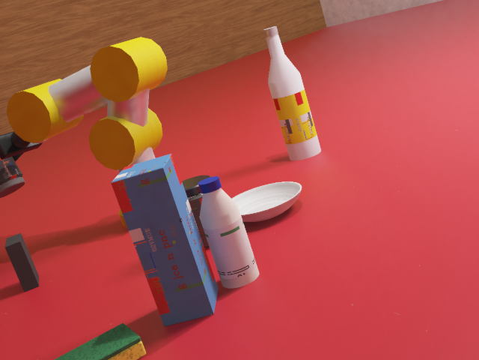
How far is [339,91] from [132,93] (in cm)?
110.9

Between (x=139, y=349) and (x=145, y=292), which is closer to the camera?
(x=139, y=349)

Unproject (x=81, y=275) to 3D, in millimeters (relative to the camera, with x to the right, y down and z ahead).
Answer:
(-283, 171, 1087)

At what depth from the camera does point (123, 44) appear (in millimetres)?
1169

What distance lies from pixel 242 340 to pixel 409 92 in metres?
1.232

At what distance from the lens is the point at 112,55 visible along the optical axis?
45.32 inches

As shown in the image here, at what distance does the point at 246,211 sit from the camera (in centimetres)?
113.5

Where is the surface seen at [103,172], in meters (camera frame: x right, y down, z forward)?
(-0.446, -0.023, 1.993)

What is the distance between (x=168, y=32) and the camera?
16.077 ft

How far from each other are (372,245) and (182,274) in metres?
0.267

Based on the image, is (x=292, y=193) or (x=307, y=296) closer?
(x=307, y=296)

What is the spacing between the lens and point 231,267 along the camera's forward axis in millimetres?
833

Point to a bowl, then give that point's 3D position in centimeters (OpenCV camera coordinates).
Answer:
(267, 200), at (5.3, 3.9, 115.1)

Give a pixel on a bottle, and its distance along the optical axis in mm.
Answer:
(226, 235), 821 mm

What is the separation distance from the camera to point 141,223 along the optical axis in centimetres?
75.5

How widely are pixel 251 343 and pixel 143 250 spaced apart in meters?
0.181

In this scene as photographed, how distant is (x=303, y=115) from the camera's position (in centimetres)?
136.9

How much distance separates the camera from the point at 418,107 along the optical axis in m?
1.536
